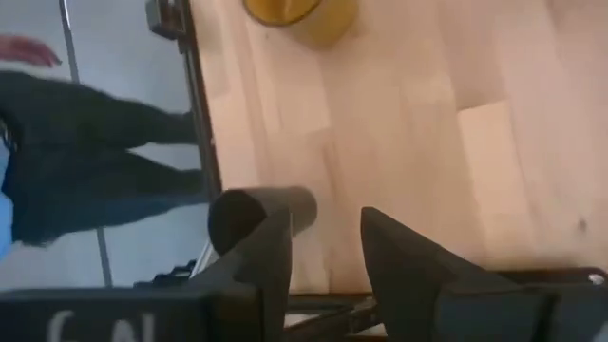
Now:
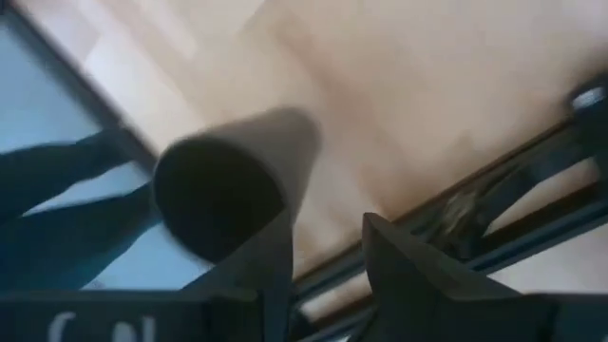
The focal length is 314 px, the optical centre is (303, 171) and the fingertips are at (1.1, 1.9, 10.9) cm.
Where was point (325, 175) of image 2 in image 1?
[307, 241]
